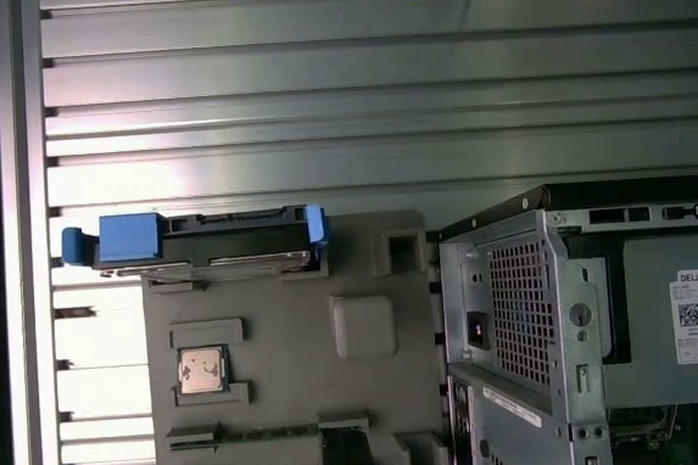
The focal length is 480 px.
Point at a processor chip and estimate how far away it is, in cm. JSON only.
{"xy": [201, 371], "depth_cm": 35.4}
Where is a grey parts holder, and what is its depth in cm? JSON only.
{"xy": [369, 384], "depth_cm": 36.5}
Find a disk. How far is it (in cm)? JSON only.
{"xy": [199, 240], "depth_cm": 21.9}
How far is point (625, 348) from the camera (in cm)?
20.4
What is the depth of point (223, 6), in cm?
38.3
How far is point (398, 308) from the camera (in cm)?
36.8
